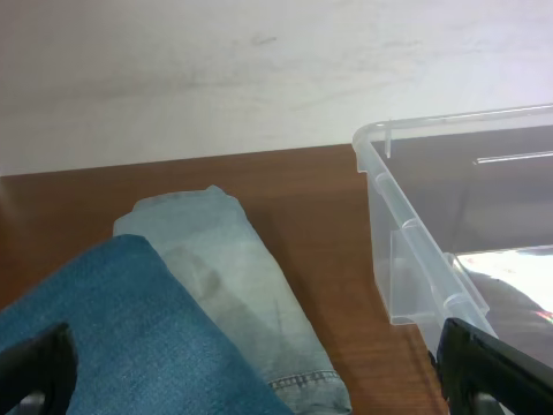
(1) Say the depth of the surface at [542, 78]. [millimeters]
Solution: Close to 559 millimeters.
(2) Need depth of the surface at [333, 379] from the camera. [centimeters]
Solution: Close to 24.2 centimeters.
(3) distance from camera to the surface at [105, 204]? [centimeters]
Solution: Estimated at 53.0 centimeters.
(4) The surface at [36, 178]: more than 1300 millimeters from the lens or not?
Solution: No
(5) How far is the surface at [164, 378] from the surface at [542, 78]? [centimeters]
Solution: About 64.1 centimeters, straight-line.
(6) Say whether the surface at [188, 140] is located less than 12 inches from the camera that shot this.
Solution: No
